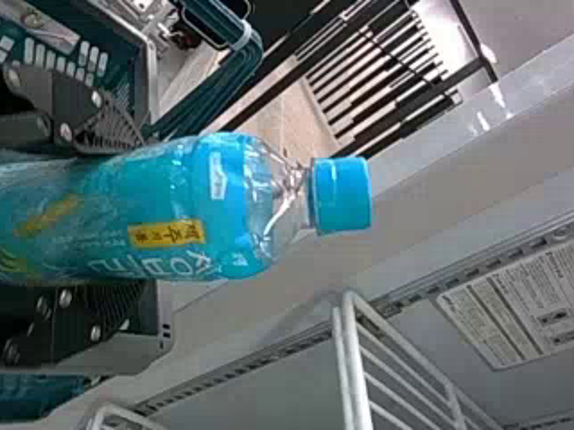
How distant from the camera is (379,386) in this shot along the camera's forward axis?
238 mm

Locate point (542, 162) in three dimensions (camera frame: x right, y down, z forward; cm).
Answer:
(13.8, -2.9, 21.5)

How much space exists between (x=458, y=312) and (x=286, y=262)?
0.140 metres

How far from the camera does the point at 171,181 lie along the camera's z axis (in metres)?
0.116

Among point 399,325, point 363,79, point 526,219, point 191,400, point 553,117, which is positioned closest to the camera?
point 553,117

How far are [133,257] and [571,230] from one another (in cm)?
25.3

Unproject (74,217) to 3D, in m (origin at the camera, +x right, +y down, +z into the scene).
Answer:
(-0.075, 0.001, 0.133)

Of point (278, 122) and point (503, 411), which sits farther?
point (278, 122)

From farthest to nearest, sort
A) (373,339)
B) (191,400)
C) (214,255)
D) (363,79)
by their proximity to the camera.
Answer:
(363,79), (191,400), (373,339), (214,255)

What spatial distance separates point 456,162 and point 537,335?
0.193 m

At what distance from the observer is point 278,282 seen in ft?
0.902

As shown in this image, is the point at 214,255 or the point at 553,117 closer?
the point at 214,255

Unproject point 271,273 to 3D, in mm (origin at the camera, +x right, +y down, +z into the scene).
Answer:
(-11, 40, 270)

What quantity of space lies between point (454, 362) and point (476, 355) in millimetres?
19

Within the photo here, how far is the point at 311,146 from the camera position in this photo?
2436mm

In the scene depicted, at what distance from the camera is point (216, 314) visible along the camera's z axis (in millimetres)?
299

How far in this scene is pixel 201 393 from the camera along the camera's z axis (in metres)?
0.377

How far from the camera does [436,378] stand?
0.331 metres

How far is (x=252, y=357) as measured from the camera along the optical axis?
0.336m

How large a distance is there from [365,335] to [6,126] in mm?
230

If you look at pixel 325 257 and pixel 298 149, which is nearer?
pixel 325 257

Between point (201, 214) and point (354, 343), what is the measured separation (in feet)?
0.501

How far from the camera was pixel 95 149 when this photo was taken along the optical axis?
136 millimetres
